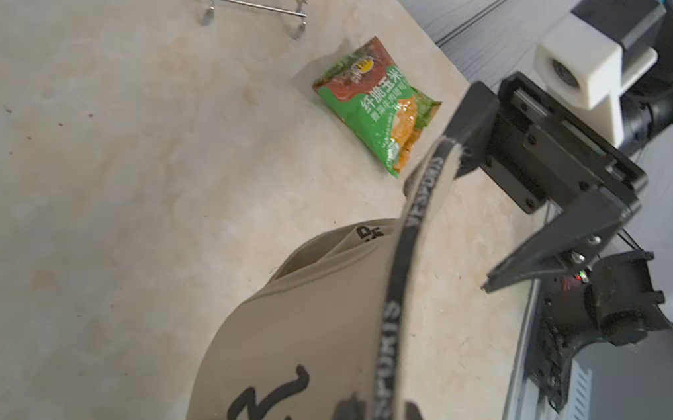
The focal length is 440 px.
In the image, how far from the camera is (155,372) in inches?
13.22

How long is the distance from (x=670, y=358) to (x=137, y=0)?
911 millimetres

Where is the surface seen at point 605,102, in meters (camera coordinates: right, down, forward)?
(0.130, -0.049, 0.203)

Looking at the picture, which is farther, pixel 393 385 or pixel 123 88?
pixel 123 88

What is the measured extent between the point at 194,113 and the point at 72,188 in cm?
12.0

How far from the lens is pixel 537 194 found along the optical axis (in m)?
0.274

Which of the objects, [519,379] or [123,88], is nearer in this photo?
[123,88]

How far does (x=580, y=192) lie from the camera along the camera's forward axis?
238mm

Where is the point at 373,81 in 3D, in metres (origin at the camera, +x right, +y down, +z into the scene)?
(0.045, -0.140, 0.501)

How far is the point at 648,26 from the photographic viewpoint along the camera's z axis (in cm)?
17.7

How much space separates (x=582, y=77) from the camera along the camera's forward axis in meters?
0.181

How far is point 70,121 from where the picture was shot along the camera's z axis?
358 millimetres

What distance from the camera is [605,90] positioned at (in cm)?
18.7

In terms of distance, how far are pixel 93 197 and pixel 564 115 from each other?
334 millimetres

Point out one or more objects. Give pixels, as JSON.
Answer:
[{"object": "tan fabric baseball cap", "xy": [296, 346]}]

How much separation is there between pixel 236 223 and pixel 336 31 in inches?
11.65

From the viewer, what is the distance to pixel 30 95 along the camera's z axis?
34.8cm
